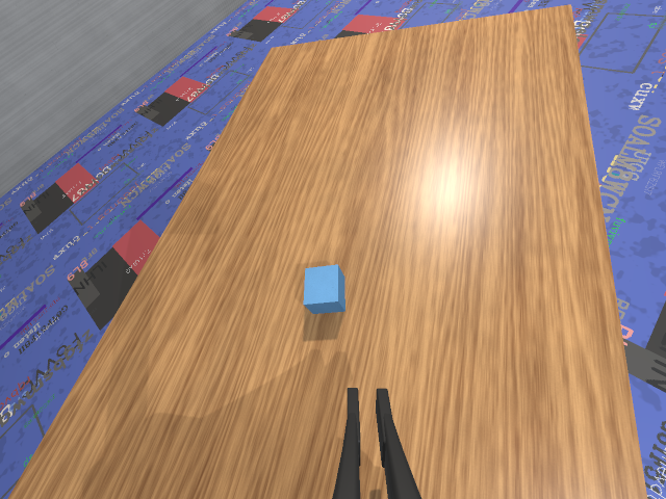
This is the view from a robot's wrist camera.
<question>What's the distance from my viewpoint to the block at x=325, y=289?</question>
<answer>21.4 centimeters.</answer>
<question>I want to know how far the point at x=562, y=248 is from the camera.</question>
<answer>20.8 centimeters.</answer>
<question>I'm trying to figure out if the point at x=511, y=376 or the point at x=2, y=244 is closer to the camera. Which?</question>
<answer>The point at x=511, y=376.</answer>
